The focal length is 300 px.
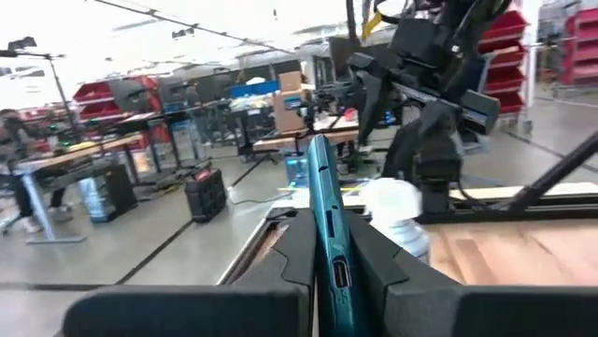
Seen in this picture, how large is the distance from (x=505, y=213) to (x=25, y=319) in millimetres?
2534

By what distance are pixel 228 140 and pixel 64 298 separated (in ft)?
11.96

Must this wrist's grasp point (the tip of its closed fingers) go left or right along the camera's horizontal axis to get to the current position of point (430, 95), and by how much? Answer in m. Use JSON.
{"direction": "right", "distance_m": 0.137}

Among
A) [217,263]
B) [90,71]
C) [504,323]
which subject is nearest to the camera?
[504,323]

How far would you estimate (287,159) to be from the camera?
282.9 centimetres

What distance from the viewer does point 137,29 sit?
176.86 inches

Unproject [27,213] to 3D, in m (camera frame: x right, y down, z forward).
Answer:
(-2.815, 0.441, 3.080)

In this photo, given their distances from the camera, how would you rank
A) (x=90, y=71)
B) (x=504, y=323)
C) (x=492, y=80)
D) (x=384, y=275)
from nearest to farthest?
1. (x=504, y=323)
2. (x=384, y=275)
3. (x=492, y=80)
4. (x=90, y=71)

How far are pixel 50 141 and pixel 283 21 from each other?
11.483 feet

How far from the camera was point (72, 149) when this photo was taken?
3.02m

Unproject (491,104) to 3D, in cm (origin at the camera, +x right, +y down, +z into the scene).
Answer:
(18.9, -6.6, 29.8)

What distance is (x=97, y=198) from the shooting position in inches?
124.70

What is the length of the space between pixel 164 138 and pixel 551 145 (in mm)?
4824

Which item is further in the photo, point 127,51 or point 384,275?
point 127,51

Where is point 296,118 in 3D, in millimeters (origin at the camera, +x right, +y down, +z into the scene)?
(-33, -410, 2369)

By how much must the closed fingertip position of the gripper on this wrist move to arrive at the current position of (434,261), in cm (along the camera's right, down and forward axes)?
(21.4, 13.2, 39.4)

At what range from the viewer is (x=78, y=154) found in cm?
285.8

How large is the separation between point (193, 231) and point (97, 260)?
0.76 metres

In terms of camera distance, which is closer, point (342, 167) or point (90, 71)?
point (342, 167)

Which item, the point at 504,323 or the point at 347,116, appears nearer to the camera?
the point at 504,323

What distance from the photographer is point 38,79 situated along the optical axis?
13.348ft

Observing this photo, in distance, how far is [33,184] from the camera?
110.00 inches

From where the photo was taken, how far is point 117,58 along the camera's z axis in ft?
14.84

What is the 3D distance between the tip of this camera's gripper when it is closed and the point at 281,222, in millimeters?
562

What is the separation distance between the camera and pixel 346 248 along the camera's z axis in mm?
82

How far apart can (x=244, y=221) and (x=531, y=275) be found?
2432mm

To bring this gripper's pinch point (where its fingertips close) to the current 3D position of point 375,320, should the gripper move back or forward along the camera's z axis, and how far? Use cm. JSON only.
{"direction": "back", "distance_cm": 3.7}
